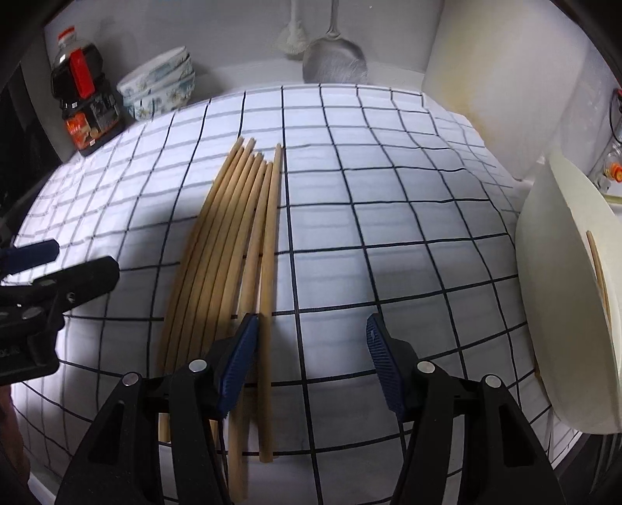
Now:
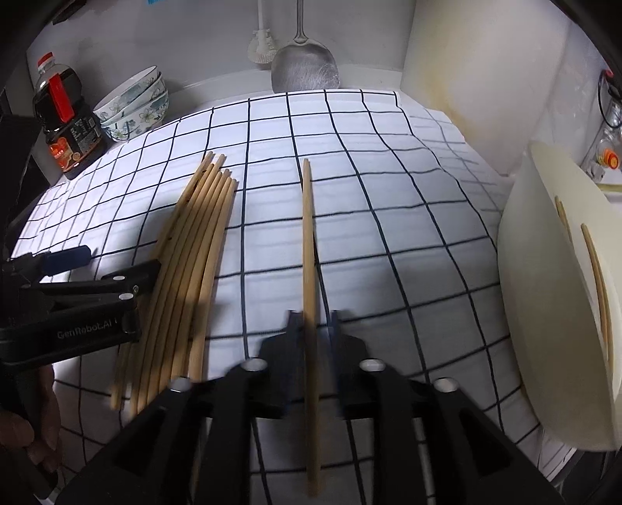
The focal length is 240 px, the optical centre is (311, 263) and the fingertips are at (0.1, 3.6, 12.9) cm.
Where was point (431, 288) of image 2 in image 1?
[462, 275]
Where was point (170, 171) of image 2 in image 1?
[202, 150]
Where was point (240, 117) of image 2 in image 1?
[274, 103]
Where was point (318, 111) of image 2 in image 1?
[350, 104]
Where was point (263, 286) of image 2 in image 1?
[310, 265]
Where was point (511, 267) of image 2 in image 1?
[529, 262]
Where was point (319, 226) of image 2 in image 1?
[359, 212]
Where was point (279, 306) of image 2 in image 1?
[328, 284]
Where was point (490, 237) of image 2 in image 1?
[509, 235]
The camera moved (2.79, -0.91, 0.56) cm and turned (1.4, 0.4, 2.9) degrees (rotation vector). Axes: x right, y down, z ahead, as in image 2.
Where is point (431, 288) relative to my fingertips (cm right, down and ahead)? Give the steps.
In image 1: (462, 275)
Lens distortion: too large to triangulate
Depth by eye ≈ 13.7 cm
Right of the camera ≈ 7.5 cm
Down from the camera ≈ 1.6 cm
From the fingertips = (right, down, depth) - fingertips = (7.5, 1.6, 13.7) - (0.1, 3.6, 12.9) = (7.4, -2.0, 0.8) cm
Is that point where the fingertips would close? no
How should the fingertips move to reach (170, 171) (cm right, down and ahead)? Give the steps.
In image 1: (202, 150)
Lens distortion: too large to triangulate
Depth by eye ≈ 20.5 cm
Right of the camera ≈ -14.9 cm
Down from the camera ≈ -9.7 cm
From the fingertips = (right, down, depth) - fingertips = (-14.9, -9.7, 20.5) - (0.1, 3.6, 12.9) = (-15.0, -13.3, 7.6) cm
Is that point where the fingertips would close? no
